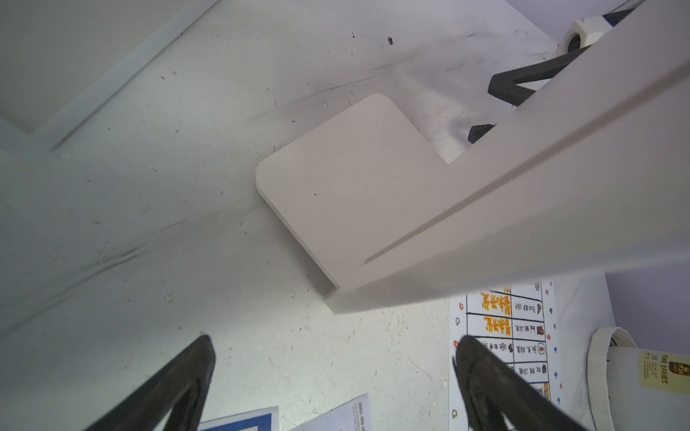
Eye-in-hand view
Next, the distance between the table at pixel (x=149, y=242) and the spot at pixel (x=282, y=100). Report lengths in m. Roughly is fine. 0.12
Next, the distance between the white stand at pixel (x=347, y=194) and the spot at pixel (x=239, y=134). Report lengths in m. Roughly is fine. 0.09
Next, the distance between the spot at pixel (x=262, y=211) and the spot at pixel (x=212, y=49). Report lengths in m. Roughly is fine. 0.11
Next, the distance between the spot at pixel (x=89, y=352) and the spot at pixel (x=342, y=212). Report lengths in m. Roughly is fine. 0.16
